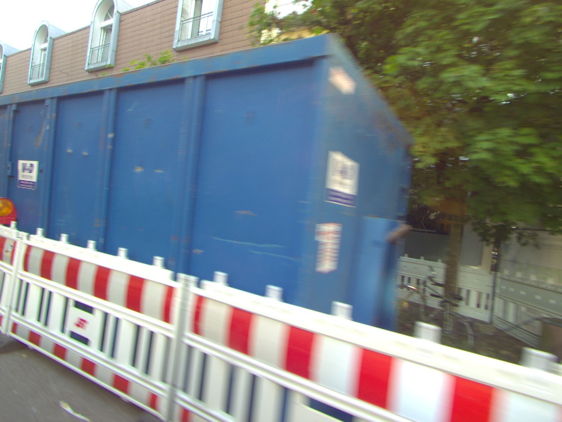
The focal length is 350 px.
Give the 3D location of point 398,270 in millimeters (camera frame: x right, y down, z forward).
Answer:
(1044, 513, 3163)

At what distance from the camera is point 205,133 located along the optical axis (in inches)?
92.2

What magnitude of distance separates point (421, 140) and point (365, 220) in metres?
1.77

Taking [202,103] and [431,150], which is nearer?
[202,103]

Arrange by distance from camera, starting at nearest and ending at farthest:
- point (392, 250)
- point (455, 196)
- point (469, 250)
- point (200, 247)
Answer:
point (200, 247)
point (392, 250)
point (455, 196)
point (469, 250)

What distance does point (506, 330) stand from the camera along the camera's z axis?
6.25 m

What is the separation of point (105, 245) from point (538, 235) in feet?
21.4

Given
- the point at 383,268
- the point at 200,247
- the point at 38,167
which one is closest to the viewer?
the point at 200,247

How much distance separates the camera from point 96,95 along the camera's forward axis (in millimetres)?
3048

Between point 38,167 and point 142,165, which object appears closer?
point 142,165

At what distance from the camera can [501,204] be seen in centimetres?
463

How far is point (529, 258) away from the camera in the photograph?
631 cm

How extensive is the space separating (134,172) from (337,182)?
1.66 m

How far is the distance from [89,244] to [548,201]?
578 centimetres

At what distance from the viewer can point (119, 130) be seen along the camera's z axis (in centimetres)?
285

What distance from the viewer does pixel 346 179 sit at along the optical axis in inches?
92.5

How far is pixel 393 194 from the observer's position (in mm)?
3512

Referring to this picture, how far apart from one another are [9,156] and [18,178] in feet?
1.15

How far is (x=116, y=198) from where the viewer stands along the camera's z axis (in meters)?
2.85

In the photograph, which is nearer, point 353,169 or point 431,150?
point 353,169

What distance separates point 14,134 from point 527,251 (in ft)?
26.4

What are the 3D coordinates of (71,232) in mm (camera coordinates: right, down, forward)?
(-1993, 201, 3174)

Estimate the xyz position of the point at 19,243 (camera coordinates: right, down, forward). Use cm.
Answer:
(-261, 31, 331)
